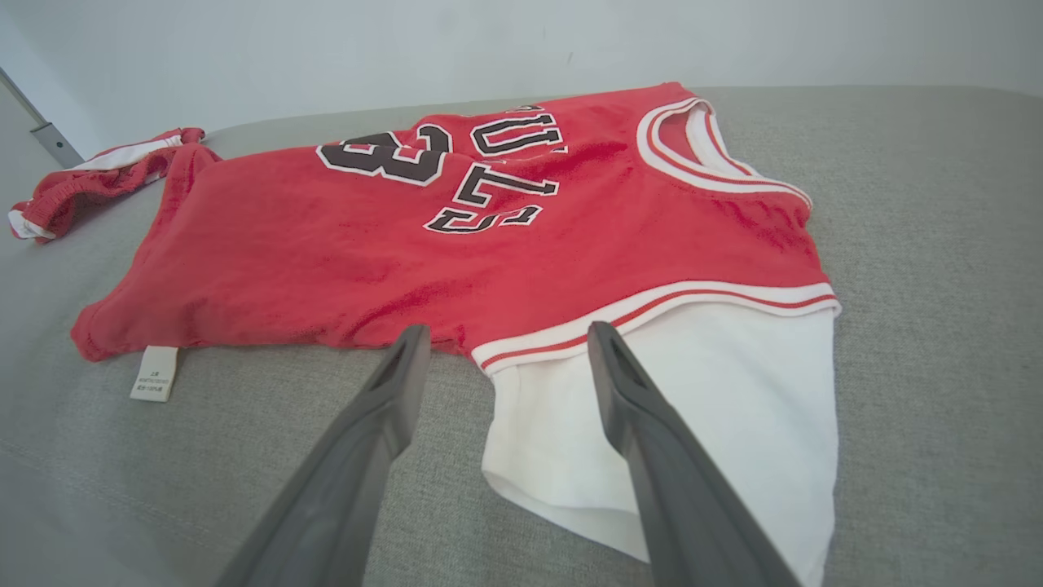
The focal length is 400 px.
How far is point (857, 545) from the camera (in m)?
0.130
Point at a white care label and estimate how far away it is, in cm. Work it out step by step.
Location: (156, 372)
Edge pixels: (148, 400), (163, 346)
Span in the image = √((163 − 148)² + (400 − 346)²) = 56 px
True span ≈ 3.3 cm
Distance = focal length × true span ÷ span in the image = 400 × 3.3 ÷ 56 = 23.6 cm
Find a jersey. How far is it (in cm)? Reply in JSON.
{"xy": [407, 245], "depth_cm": 24.0}
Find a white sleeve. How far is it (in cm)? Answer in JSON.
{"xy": [693, 408], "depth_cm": 15.9}
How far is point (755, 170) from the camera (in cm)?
25.6
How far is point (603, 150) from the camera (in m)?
0.280
